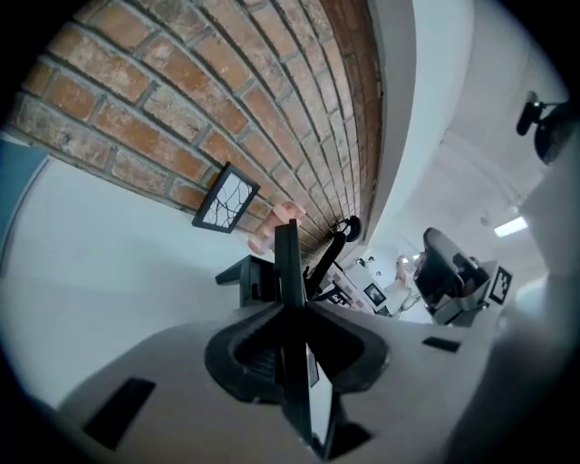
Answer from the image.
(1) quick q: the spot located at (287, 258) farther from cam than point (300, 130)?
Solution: nope
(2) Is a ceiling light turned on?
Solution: Yes, a bright light is on at the right.
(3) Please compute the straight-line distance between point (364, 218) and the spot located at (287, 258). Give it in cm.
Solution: about 144.0 cm
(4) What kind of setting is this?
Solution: An indoor room
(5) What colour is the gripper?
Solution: The gripper is black.
